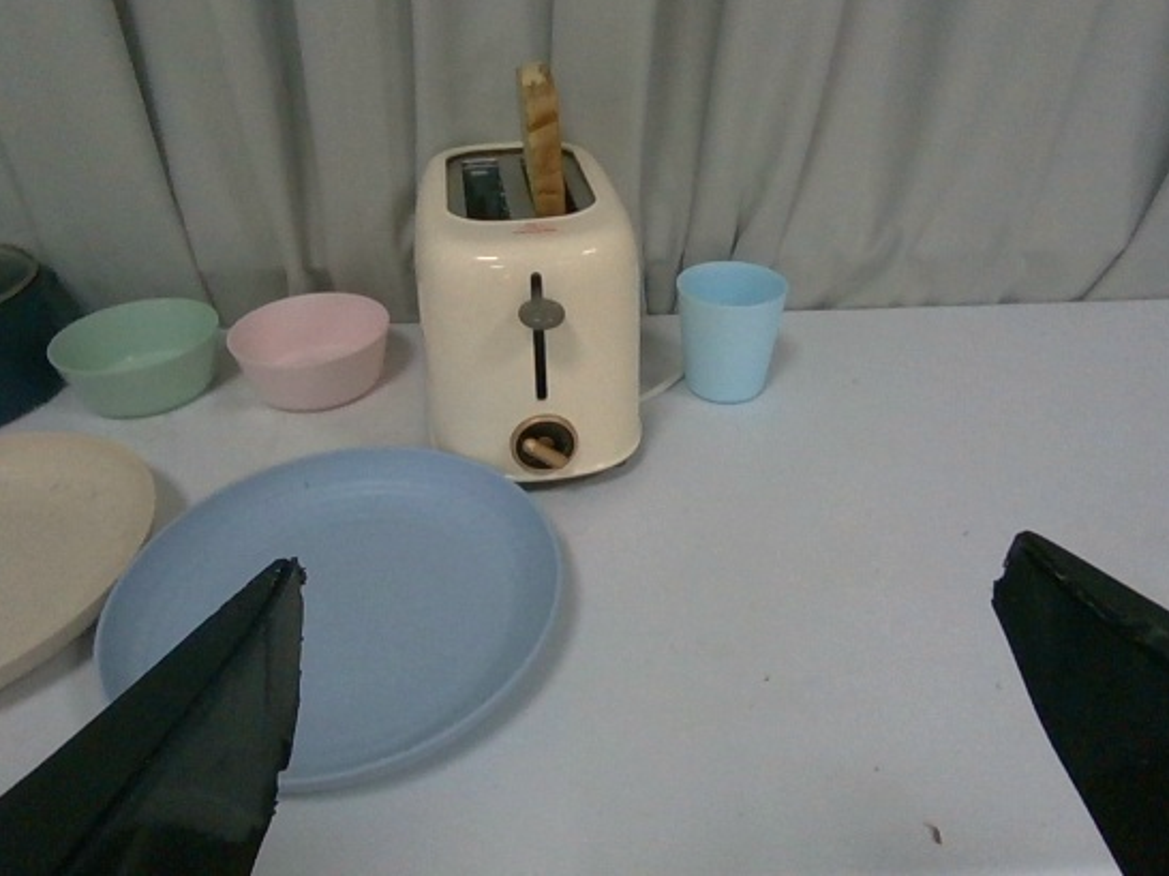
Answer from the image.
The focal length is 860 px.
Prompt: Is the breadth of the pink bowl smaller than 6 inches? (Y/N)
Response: Y

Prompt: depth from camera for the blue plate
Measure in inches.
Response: 18.9

